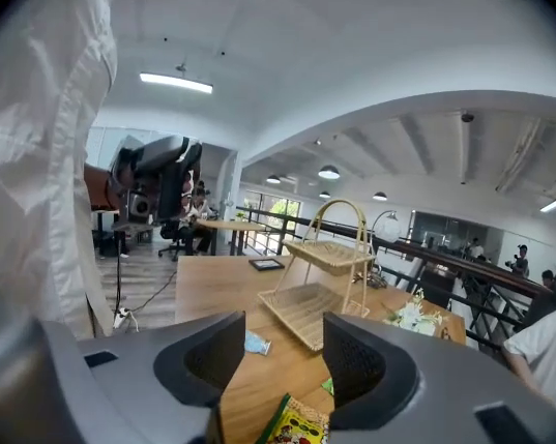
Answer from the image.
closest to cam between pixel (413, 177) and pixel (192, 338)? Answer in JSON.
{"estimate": "pixel (192, 338)"}
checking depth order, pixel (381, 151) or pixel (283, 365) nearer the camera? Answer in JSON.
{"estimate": "pixel (283, 365)"}
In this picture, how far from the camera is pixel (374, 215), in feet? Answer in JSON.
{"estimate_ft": 17.0}
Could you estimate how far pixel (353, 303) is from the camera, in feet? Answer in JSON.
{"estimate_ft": 1.3}
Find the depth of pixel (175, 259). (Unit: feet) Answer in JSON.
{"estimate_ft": 7.6}
